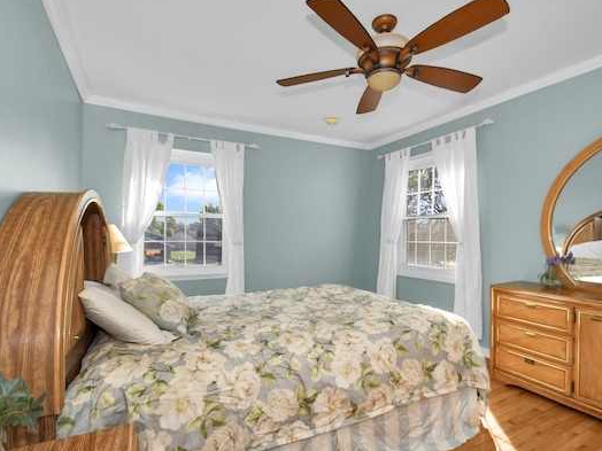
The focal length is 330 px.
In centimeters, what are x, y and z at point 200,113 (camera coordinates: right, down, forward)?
(-116, -132, 393)

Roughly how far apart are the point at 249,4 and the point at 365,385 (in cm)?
233

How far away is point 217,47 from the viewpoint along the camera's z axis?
2.54 metres

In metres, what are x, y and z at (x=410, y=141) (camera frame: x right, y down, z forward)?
(1.48, -1.13, 4.39)

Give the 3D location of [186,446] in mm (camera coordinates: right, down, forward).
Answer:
(-456, 891, 1378)

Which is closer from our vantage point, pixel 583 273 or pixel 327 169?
pixel 583 273

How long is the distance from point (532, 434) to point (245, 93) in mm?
3583

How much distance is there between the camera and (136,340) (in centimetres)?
162

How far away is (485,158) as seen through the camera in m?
3.41

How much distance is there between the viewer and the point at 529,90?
9.81ft

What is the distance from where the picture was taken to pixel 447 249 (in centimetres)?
394

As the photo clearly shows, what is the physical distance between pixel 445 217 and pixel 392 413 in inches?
106

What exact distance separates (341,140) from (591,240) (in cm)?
321

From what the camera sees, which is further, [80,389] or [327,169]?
[327,169]

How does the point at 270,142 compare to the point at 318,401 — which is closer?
the point at 318,401

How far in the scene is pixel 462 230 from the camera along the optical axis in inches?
139

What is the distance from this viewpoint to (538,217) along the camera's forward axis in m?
2.96

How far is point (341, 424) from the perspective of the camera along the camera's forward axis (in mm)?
1687

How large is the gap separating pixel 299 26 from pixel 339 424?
2423 millimetres

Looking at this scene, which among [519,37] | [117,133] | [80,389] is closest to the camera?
[80,389]

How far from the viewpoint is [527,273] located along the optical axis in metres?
3.04

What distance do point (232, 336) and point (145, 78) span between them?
2586mm

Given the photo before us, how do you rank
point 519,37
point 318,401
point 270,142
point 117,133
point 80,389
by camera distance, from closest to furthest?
point 80,389, point 318,401, point 519,37, point 117,133, point 270,142
